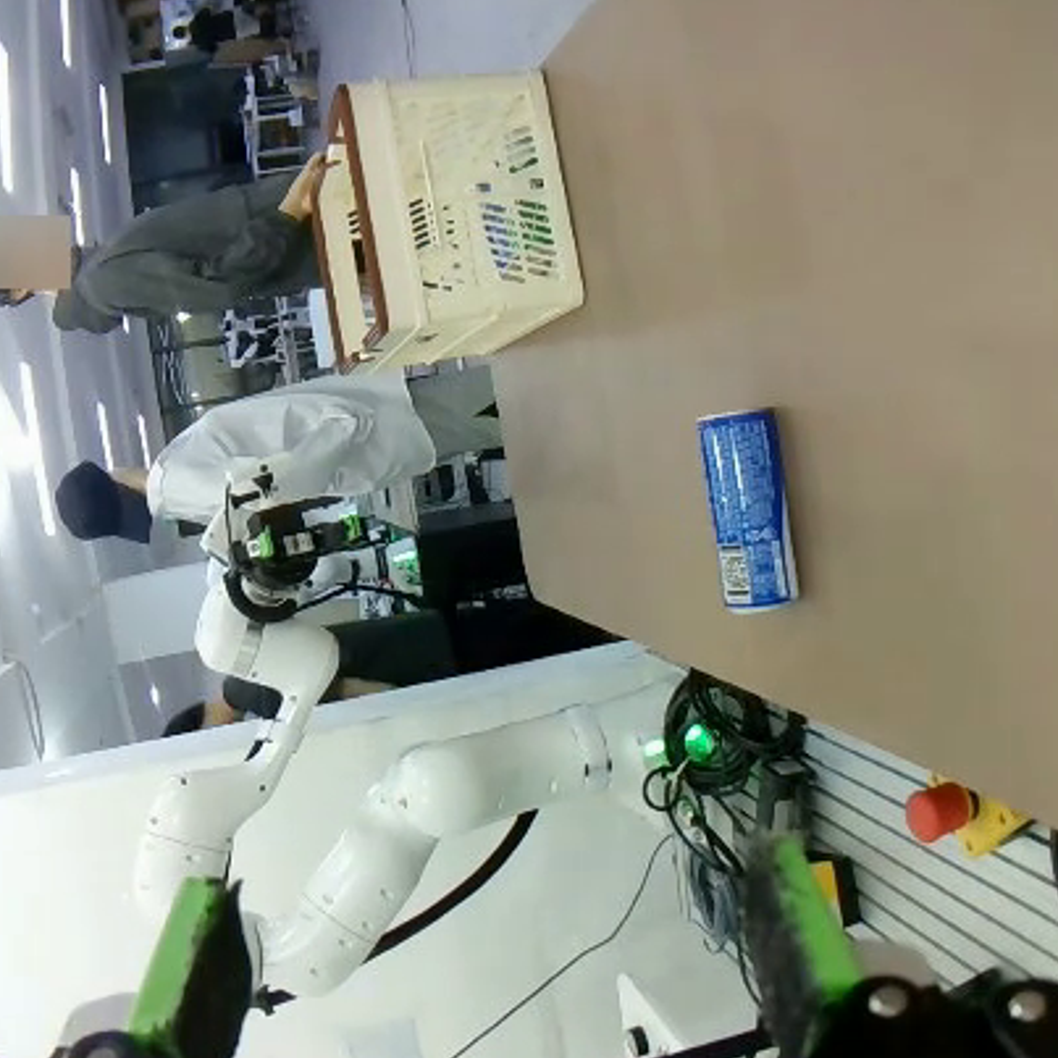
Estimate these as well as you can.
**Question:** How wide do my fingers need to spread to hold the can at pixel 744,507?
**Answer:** About 0.052 m

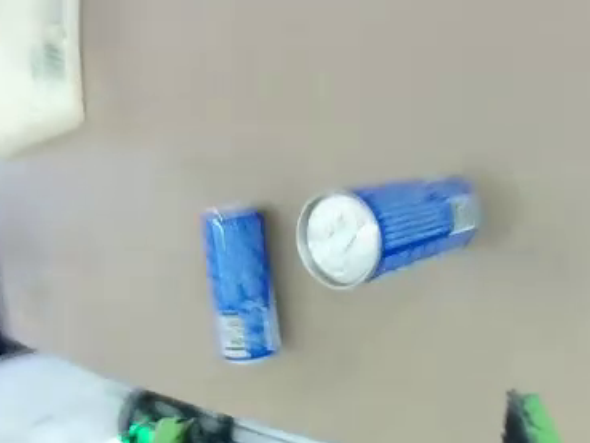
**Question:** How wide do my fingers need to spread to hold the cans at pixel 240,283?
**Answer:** About 0.054 m

